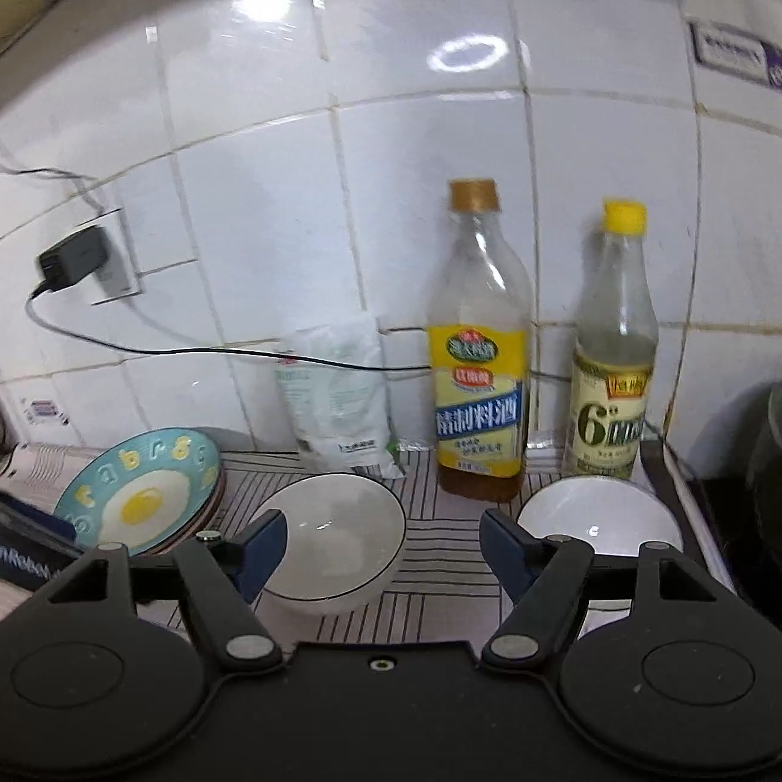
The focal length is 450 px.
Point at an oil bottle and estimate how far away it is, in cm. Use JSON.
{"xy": [479, 308], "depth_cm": 31.0}
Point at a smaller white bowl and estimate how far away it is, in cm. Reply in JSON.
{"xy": [346, 522], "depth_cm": 36.7}
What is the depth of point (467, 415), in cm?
35.4
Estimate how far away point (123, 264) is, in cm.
38.7
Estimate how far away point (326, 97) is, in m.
0.291
